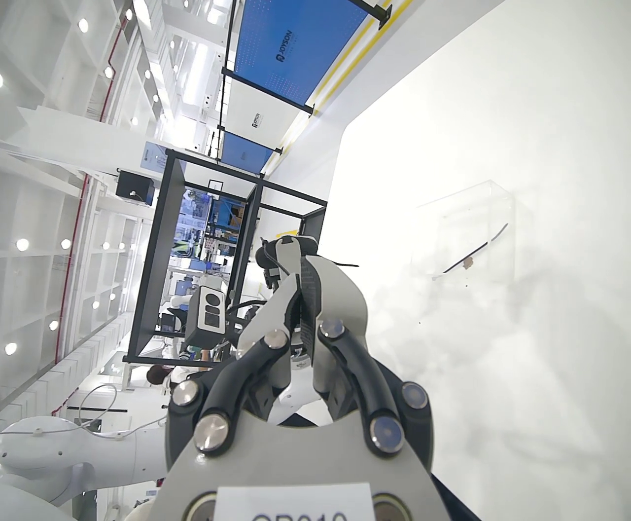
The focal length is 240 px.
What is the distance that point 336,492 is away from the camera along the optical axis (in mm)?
46

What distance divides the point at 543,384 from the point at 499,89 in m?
0.339

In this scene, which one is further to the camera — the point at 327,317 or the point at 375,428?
the point at 327,317

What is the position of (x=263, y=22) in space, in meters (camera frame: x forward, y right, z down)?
(2.223, -0.456, -2.262)

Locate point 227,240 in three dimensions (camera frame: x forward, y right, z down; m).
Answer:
(4.300, -1.501, -0.206)

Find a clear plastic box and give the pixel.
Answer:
(473, 228)

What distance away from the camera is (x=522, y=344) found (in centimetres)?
20.8

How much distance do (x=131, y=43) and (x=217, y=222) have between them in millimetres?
2864

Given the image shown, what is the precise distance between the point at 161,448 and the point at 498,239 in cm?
61.9

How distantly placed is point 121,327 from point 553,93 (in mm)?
5762

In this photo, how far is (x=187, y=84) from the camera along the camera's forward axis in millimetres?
4322

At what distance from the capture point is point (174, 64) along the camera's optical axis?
4162mm

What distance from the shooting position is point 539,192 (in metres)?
0.222

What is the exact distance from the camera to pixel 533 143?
0.767ft

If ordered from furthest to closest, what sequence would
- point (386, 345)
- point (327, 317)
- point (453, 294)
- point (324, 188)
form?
1. point (324, 188)
2. point (386, 345)
3. point (453, 294)
4. point (327, 317)

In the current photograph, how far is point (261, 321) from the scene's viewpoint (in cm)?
9.6

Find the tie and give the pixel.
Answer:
(345, 264)

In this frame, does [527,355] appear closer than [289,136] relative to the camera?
Yes

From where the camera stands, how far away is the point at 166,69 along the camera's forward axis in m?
3.936
